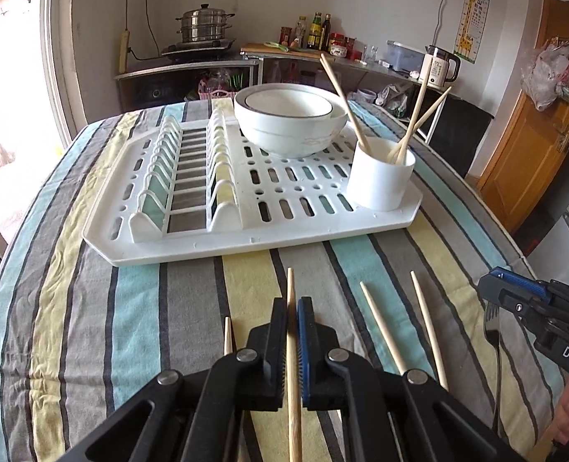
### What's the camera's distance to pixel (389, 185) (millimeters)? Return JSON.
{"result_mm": 245}

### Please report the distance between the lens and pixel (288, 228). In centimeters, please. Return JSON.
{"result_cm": 24.2}

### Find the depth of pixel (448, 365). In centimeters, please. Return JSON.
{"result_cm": 16.3}

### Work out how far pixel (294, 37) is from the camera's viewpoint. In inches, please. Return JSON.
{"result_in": 47.2}

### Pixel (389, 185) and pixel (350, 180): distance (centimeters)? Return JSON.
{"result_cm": 5.3}

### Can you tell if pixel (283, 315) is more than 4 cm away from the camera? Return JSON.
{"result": true}

